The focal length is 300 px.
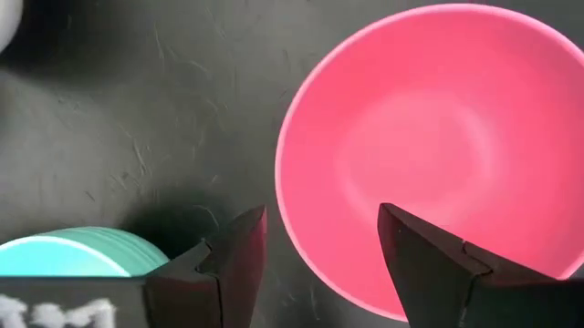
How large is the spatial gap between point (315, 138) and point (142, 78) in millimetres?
148

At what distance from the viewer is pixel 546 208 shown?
0.471 ft

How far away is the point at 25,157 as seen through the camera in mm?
249

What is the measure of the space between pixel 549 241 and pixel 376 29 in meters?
0.129

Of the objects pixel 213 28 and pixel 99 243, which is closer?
pixel 99 243

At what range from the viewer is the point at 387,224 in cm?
9.6

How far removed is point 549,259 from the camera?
137mm

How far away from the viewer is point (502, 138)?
0.165 m

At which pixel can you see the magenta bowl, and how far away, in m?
(428,145), 0.194 m

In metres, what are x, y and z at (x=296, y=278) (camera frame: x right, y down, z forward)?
(0.002, 0.089, 0.231)

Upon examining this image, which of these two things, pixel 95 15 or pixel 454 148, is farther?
pixel 95 15

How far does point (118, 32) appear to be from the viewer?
8.67 inches

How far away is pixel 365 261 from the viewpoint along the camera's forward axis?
168 mm

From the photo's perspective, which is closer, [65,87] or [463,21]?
[463,21]

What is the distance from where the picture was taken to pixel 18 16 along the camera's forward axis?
0.199 m

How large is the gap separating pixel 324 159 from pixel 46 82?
234 mm

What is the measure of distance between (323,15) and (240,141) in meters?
0.105

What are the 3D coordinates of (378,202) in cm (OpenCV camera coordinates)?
(5.8, 2.6, 20.3)
